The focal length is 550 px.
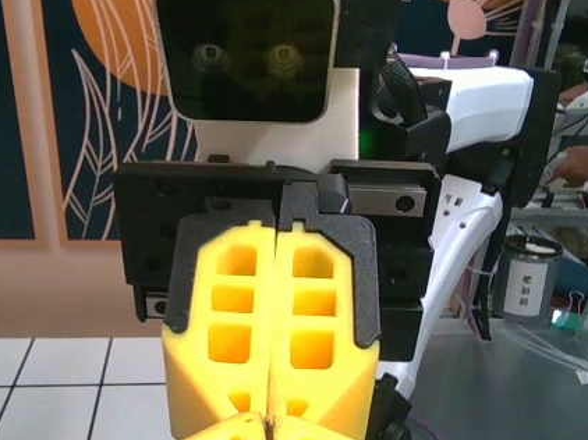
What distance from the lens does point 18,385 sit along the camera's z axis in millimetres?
612

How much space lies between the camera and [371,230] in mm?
147

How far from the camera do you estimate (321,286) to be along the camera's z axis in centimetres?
13.3

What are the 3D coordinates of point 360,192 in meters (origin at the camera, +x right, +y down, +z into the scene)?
(0.020, -0.008, 0.175)

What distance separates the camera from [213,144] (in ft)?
0.535

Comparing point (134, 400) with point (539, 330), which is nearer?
point (134, 400)

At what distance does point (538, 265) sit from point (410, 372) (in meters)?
0.416

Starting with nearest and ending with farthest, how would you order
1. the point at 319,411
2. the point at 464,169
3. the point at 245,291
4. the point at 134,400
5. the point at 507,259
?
the point at 319,411, the point at 245,291, the point at 464,169, the point at 134,400, the point at 507,259

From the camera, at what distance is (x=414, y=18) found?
0.674 metres

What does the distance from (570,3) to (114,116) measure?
55.5 centimetres

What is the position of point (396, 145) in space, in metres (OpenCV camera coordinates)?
(0.050, -0.036, 0.274)

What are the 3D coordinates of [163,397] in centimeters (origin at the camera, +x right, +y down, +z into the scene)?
(-15.0, 20.4, 61.7)

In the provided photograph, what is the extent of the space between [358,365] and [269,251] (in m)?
0.037

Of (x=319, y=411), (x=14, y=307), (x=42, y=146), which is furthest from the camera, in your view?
(x=14, y=307)

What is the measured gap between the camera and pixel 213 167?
0.543 feet

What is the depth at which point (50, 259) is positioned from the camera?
0.724 meters

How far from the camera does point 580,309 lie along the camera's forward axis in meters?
0.817

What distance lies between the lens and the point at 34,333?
29.70 inches

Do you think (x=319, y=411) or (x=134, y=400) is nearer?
(x=319, y=411)

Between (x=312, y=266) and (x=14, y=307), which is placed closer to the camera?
(x=312, y=266)

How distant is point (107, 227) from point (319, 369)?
0.644 metres

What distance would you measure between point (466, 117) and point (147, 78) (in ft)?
1.339

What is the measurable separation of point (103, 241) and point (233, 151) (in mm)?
614
